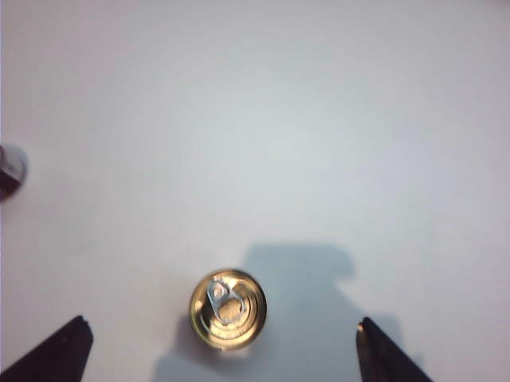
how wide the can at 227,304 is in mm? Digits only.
54

